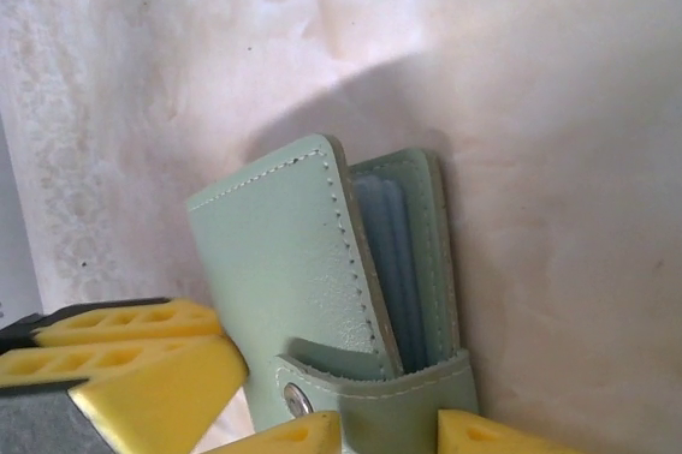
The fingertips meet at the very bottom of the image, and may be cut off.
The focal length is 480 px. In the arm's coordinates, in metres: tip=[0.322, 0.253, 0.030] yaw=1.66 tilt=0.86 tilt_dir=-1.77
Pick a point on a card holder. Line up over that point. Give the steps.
Card holder: pixel (325, 255)
Where the gripper would land: (388, 433)
Offset right in the picture ≈ -0.014 m
Offset up in the picture ≈ 0.034 m
Picture right, in the arm's axes = (cos(yaw), sin(yaw)) = (cos(1.66), sin(1.66)) = (-0.089, 0.996)
Picture up, in the arm's axes = (-sin(yaw), cos(yaw)) = (-0.996, -0.089)
Move = offset right · picture right + offset up · picture up = -0.014 · (-0.089, 0.996) + 0.034 · (-0.996, -0.089) = (-0.033, -0.017) m
Target = tip + move = (0.322, 0.253) + (-0.033, -0.017) = (0.289, 0.236) m
Distance to move = √((-0.033)² + (-0.017)²) = 0.037 m
Lined up before moving (within 0.02 m)? 0.037 ≥ 0.02, so no
